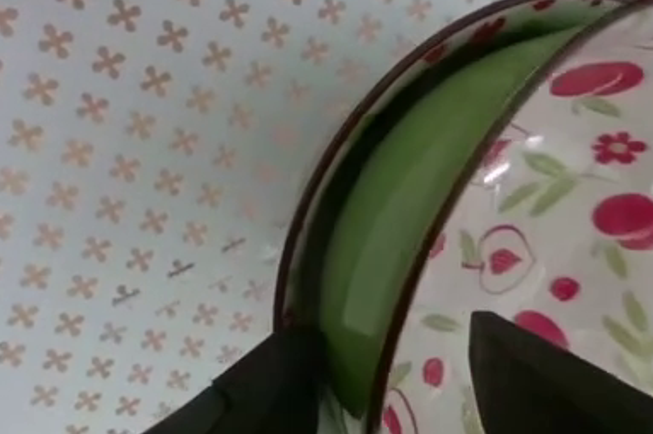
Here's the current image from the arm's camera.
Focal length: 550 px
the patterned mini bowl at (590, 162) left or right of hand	right
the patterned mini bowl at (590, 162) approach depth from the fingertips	4.3 cm
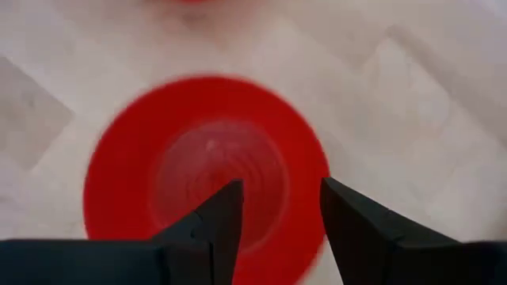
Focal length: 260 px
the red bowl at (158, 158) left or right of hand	left
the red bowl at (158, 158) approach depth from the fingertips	5.2 cm
